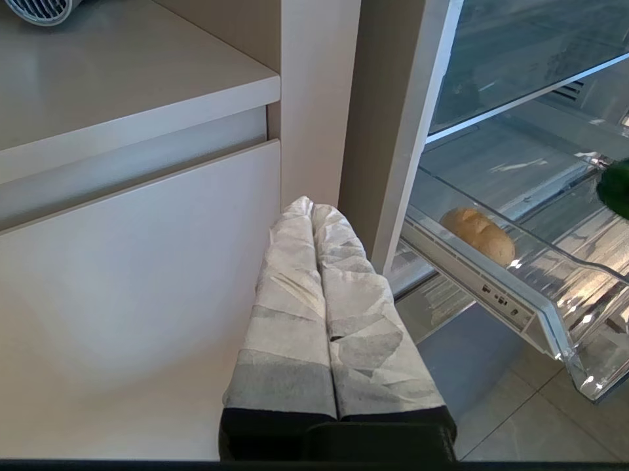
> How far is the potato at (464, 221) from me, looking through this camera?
about 51.2 cm
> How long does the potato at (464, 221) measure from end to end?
about 8.9 cm
